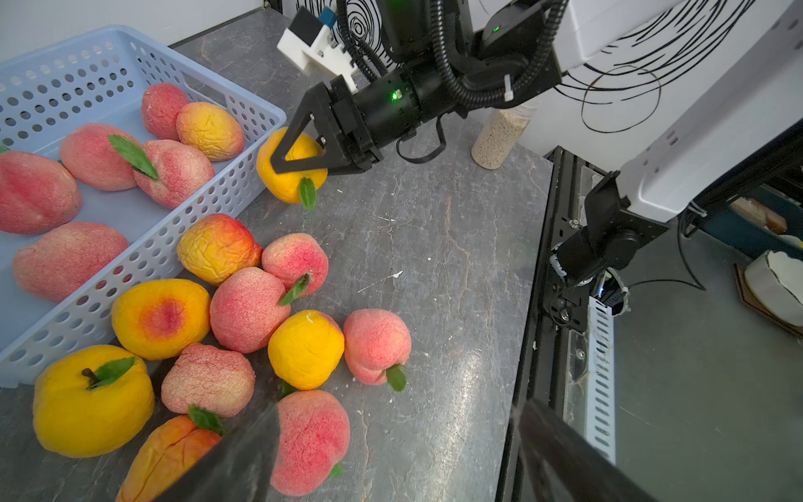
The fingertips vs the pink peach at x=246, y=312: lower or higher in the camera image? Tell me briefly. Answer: The fingertips are lower in the camera image.
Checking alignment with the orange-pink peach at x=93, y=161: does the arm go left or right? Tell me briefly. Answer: Left, as far as I can tell.
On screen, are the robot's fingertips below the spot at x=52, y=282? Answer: Yes.
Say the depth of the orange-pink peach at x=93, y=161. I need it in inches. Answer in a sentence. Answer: It's roughly 11.5 inches from the lens.
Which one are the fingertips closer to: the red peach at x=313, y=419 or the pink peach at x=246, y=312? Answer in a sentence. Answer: The closer one is the red peach.
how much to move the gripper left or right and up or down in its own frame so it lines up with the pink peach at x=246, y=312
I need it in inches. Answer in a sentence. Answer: You'd move 5.2 inches left and 2.6 inches down.
